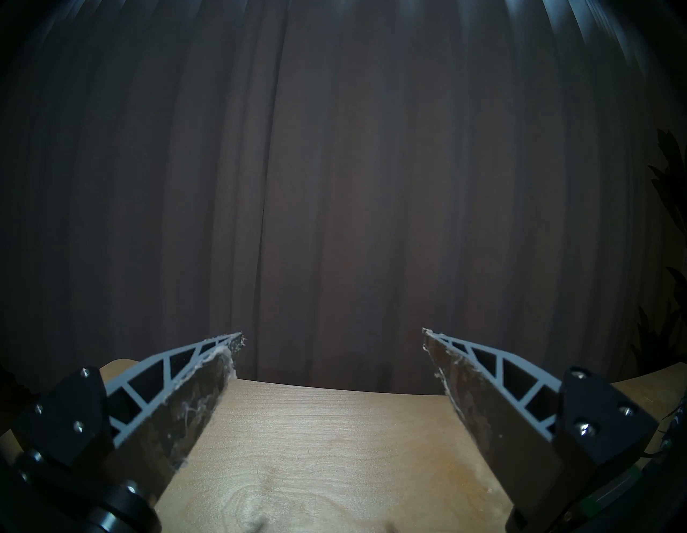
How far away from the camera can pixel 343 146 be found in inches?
31.64

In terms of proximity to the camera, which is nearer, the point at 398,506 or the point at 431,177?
the point at 398,506

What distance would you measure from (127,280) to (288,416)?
0.857 meters

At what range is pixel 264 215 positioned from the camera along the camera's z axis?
2.693 feet

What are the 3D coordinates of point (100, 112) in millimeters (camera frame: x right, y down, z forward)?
(-874, -556, 752)

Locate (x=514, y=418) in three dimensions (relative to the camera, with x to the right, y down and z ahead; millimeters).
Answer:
(44, 39, 58)

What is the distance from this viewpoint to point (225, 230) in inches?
31.89

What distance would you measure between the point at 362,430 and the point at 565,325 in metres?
0.989

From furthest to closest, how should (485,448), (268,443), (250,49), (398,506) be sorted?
(250,49)
(268,443)
(398,506)
(485,448)

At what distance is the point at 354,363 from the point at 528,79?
3.829ft

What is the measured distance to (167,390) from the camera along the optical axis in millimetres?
64

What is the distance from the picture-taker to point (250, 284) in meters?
0.833

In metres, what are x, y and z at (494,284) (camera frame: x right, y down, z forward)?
(0.512, 0.064, 0.819)

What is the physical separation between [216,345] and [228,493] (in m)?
0.182

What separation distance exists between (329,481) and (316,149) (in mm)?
817

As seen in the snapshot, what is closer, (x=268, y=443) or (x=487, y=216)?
(x=268, y=443)

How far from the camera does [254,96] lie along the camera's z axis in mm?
773

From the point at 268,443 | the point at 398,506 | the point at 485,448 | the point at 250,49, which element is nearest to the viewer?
the point at 485,448

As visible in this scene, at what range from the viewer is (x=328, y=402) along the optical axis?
1.032 ft

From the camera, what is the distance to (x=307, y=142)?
803mm

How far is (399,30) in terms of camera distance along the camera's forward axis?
0.771m

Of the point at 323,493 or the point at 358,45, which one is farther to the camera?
the point at 358,45

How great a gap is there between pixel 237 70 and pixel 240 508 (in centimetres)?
103.8
